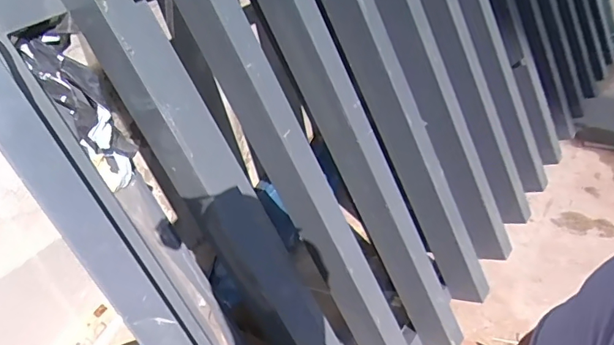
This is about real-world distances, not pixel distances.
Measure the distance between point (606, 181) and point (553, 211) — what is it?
37.1cm

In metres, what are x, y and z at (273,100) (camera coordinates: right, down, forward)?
(-0.067, -0.144, 0.925)

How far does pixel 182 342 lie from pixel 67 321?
86.6 cm

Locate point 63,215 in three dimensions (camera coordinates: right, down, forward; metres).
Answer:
(-0.367, 0.064, 0.681)

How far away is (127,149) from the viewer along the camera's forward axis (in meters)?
0.826

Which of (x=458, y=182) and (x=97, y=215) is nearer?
(x=97, y=215)

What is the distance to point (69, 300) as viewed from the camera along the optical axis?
1430mm

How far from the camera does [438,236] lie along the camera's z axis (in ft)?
4.963

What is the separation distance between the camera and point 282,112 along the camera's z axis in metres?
0.938

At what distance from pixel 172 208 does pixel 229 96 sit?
73.7 centimetres

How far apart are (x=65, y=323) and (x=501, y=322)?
1369 mm

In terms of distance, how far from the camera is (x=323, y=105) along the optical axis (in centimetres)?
113.0

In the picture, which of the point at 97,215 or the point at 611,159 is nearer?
the point at 97,215

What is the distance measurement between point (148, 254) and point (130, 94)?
29.5 cm

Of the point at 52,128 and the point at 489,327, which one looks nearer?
the point at 52,128

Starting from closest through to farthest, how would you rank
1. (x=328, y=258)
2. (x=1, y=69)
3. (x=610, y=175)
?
(x=1, y=69), (x=328, y=258), (x=610, y=175)

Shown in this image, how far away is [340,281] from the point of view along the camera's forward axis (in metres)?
1.125

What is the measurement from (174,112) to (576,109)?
87.32 inches

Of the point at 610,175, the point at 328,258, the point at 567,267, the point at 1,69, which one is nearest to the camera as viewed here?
the point at 1,69

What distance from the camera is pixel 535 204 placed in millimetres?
1898

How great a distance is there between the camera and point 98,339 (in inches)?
56.22

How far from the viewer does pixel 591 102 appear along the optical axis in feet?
7.996

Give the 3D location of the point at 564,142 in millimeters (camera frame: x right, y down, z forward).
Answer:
(1162, -137, 2186)
